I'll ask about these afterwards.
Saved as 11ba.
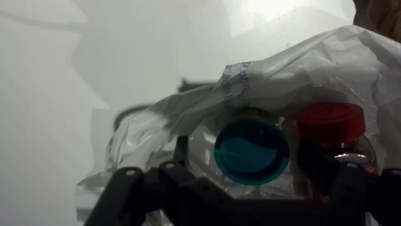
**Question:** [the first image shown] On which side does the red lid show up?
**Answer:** Right

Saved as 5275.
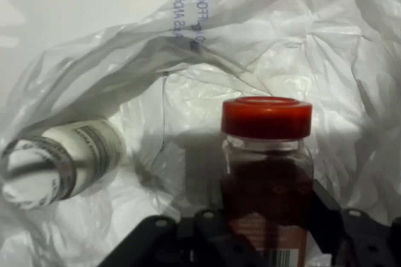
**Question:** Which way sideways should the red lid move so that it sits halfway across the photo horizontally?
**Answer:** Left

